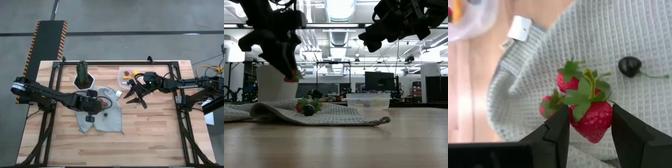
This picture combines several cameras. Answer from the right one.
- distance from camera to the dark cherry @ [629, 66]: 16.2 cm
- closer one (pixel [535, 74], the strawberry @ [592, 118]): the strawberry @ [592, 118]
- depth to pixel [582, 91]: 10.3 cm
